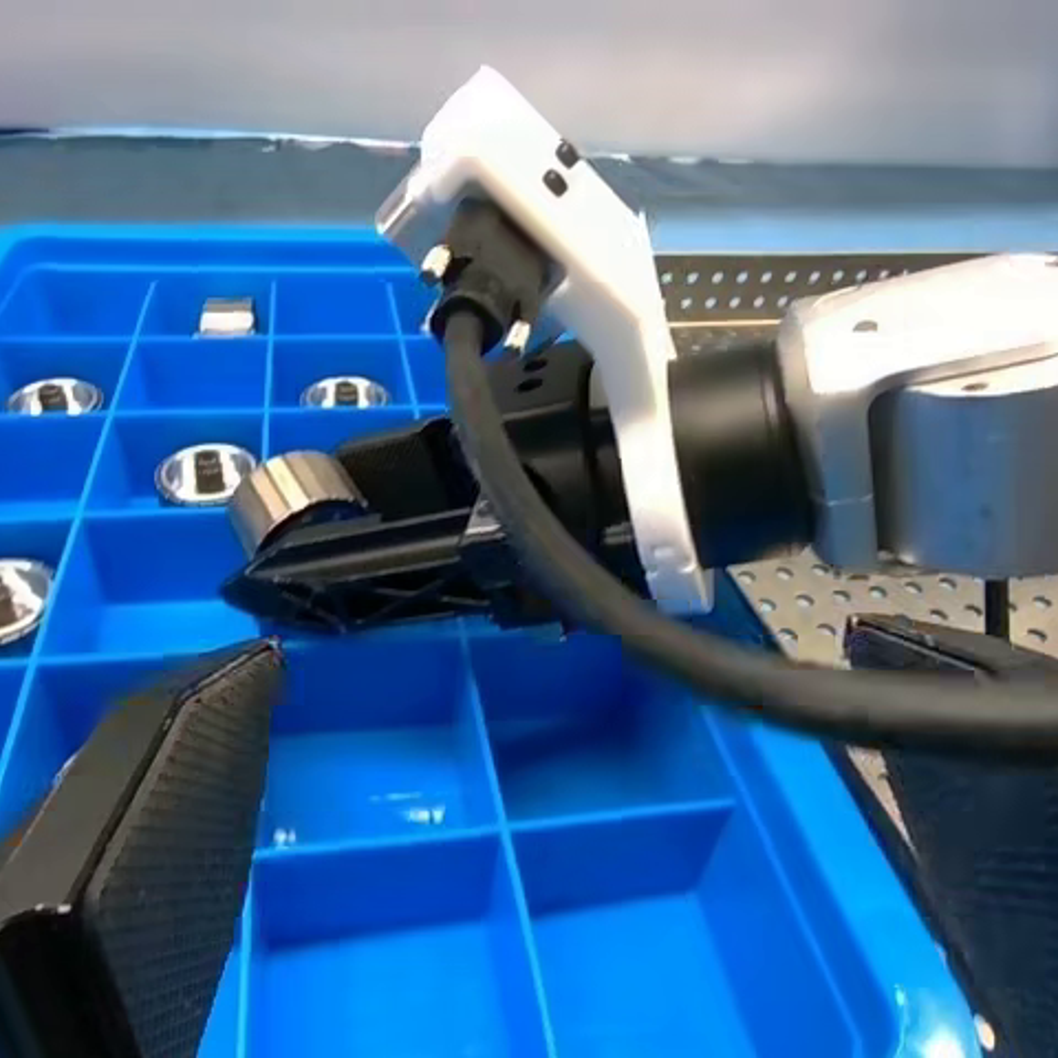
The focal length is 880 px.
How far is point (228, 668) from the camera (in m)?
0.091
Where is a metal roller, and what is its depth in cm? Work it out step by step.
Pixel: (296, 486)
Endpoints: (233, 519), (345, 474)
Size in the image = sqrt((345 - 233)^2 + (519 - 474)^2) = 121 px
True size: about 3.1 cm
Distance from the camera = focal length * true size / size in the image = 880 * 3.1 / 121 = 22.5 cm
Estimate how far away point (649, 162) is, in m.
0.686
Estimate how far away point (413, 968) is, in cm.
19.4
